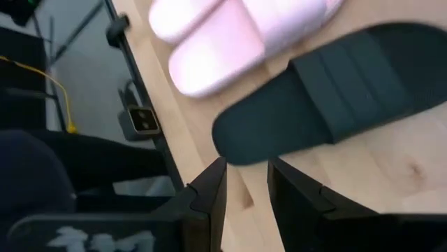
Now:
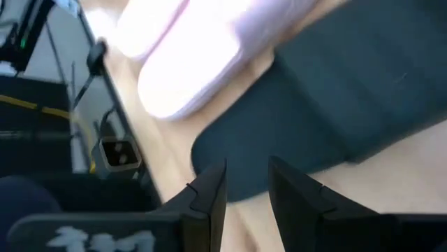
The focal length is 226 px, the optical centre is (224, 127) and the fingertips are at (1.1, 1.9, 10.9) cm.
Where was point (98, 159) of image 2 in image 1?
[127, 124]
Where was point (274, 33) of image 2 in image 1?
[287, 44]
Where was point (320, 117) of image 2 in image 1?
[317, 112]
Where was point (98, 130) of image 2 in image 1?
[122, 97]
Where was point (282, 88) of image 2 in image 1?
[291, 88]
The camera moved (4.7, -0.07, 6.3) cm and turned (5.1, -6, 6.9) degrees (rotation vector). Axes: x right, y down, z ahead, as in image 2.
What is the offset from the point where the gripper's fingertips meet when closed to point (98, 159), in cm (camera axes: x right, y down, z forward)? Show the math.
In image 1: (127, 124)
Lens distortion: small
Corrected for the turn = (127, 124) rotated by (-5.1, 6, -6.9) degrees = (155, 154)
Shift in x = 155 - 98 = 57 px
Pixels from centre = 155 - 224 = -69 px
Depth = (focal length × move right - pixels from centre × move ahead) / shift = (226 × 4.7 - (-69) × 6.3) / 57 = (1062.2 - (-434.7)) / 57 = 1496.9 / 57 = 26.3 cm
Right of the camera ≈ -14.8 cm
Down from the camera ≈ 3.9 cm
From the fingertips = (right, down, depth) - fingertips = (-14.8, 3.9, 26.3) - (1.1, 1.9, 10.9) = (-15.9, 2.0, 15.4) cm
If I closed now, would that point be between the fingertips? no
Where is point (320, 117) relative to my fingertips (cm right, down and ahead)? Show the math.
In image 1: (317, 112)
Lens distortion: small
Corrected for the turn = (317, 112) rotated by (-5.1, 6, -6.9) degrees = (344, 119)
Shift in x = 344 - 320 = 24 px
Pixels from centre = 344 - 224 = 120 px
Depth = (focal length × move right - pixels from centre × move ahead) / shift = (226 × 4.7 - 120 × 6.3) / 24 = (1062.2 - 756) / 24 = 306.2 / 24 = 12.8 cm
Right of the camera = (x - centre x) × depth / focal length = (320 - 224) × 12.8 / 226 = 5.4 cm
Down from the camera = (y - centre y) × depth / focal length = (117 - 127) × 12.8 / 226 = -0.6 cm
From the fingertips = (right, down, depth) - fingertips = (5.4, -0.6, 12.8) - (1.1, 1.9, 10.9) = (4.3, -2.5, 1.9) cm
If I closed now, would that point be between the fingertips? no
